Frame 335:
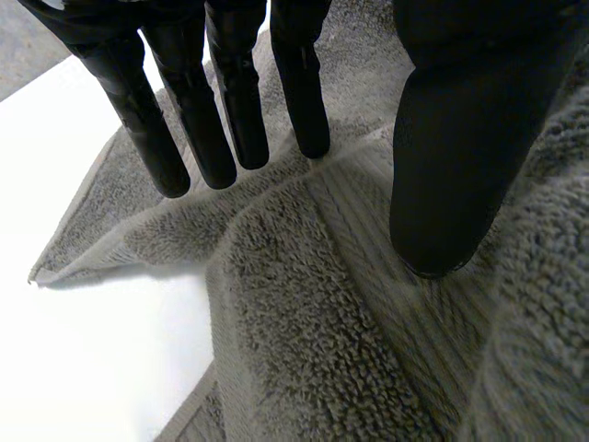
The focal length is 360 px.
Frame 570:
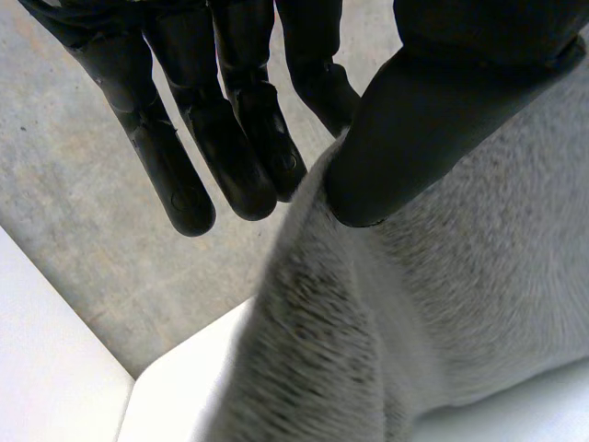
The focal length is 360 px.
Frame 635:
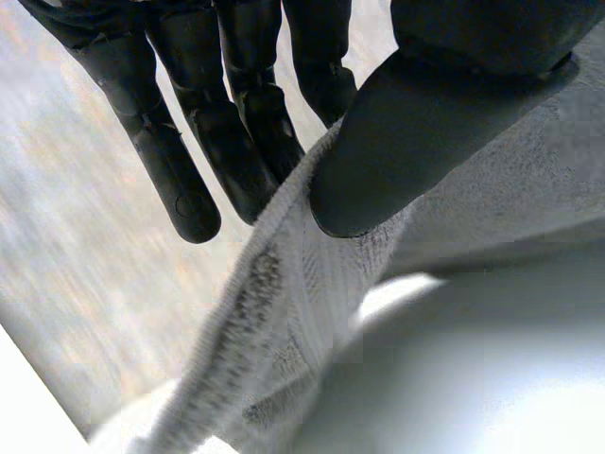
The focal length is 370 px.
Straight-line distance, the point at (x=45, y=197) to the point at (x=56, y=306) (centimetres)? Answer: 16.6 cm
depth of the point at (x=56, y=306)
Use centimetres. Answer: 55.9 cm
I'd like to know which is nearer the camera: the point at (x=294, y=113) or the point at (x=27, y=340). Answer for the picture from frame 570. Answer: The point at (x=27, y=340)
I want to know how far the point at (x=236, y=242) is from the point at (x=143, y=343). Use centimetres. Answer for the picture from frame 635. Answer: 22.0 cm
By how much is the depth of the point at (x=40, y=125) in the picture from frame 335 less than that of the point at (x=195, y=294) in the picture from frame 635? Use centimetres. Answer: 19.4 cm
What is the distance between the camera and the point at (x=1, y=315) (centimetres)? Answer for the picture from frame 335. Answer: 21.6 cm
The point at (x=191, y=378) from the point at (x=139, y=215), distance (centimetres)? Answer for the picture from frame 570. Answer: 29.9 cm
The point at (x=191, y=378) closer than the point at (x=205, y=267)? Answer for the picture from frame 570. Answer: Yes
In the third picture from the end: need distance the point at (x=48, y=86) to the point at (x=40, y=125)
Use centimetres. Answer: 14.1 cm
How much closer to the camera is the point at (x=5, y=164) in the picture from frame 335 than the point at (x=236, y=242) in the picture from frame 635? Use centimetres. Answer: 24.8 cm
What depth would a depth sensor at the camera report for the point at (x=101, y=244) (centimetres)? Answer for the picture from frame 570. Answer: 65.1 cm
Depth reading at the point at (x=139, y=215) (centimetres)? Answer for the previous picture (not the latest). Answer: 65.8 cm
